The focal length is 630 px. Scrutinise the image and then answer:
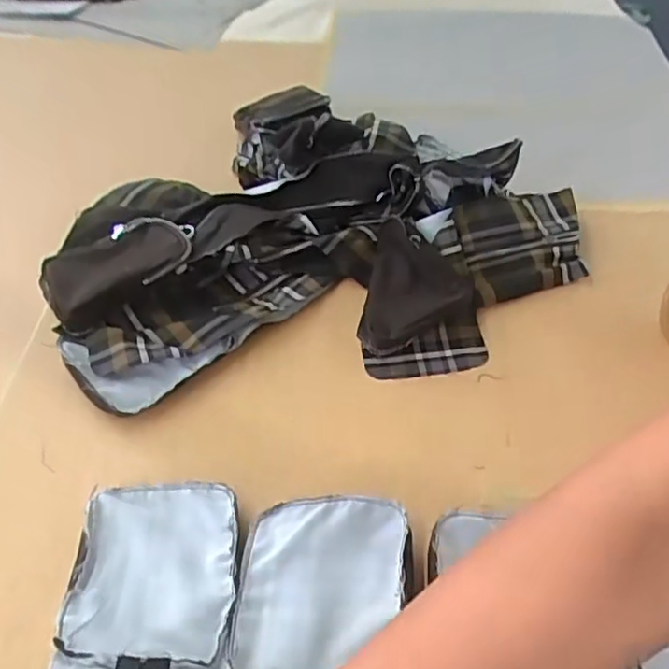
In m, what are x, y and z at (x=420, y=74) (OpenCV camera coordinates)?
(0.159, -0.480, 1.165)

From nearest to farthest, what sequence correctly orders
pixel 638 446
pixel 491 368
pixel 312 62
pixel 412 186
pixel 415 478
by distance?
pixel 638 446, pixel 415 478, pixel 491 368, pixel 412 186, pixel 312 62

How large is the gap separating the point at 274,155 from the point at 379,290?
207 mm

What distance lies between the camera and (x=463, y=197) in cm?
64.9

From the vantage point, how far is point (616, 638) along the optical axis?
0.270 meters

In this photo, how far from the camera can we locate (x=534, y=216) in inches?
26.20

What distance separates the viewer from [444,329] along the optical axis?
1.969 ft

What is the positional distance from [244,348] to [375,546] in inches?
8.53

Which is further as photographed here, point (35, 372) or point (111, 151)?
point (111, 151)

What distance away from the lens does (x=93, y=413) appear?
0.525 m

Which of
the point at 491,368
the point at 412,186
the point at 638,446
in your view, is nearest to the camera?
the point at 638,446

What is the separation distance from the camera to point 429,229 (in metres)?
0.646

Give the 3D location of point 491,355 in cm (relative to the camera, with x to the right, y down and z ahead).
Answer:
(14.6, 2.0, 58.9)

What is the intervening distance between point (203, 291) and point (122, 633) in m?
0.313

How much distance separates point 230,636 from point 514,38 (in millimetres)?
1101

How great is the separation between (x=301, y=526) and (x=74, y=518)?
176 millimetres

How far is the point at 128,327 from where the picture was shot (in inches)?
23.06

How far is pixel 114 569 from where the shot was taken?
43.6 centimetres

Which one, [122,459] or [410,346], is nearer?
[122,459]

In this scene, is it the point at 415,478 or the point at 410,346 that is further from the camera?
the point at 410,346

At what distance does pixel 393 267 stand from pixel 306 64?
1.815ft

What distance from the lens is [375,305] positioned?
0.584 metres

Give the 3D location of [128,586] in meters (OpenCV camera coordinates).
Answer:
(-0.140, 0.171, 0.429)
